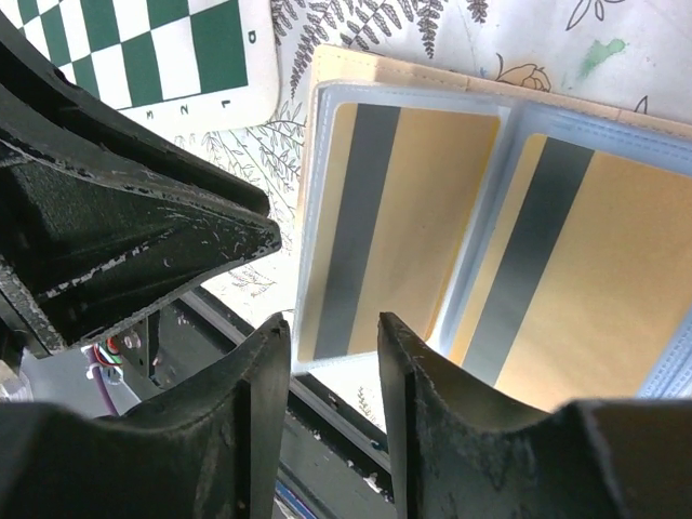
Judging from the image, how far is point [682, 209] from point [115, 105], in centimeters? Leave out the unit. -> 30.3
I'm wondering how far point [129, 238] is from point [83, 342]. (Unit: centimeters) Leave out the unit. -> 3.6
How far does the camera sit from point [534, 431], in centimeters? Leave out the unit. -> 4.1
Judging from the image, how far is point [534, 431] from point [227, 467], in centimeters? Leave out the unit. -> 4.9
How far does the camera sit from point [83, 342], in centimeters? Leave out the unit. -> 14.4
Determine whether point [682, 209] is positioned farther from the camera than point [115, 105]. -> No
